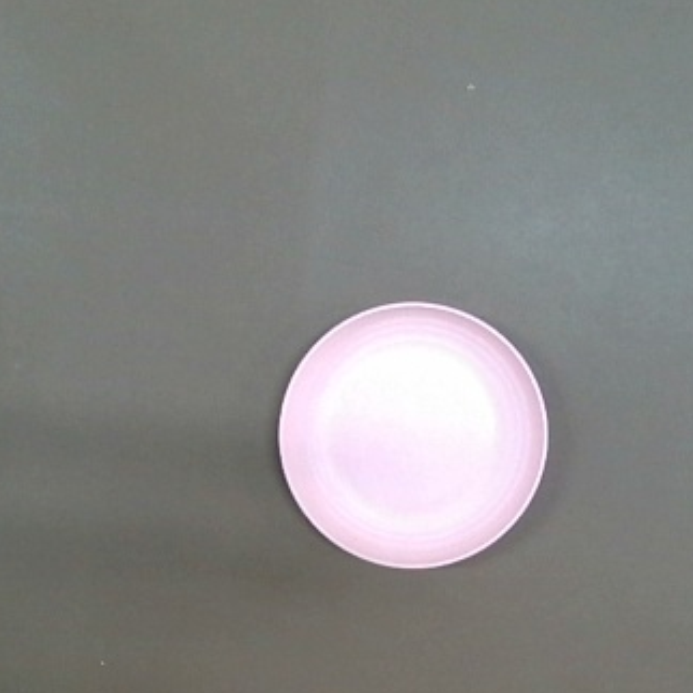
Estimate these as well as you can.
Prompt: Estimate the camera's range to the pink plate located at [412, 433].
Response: Approximately 621 millimetres

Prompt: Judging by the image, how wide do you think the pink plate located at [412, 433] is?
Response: Approximately 197 millimetres

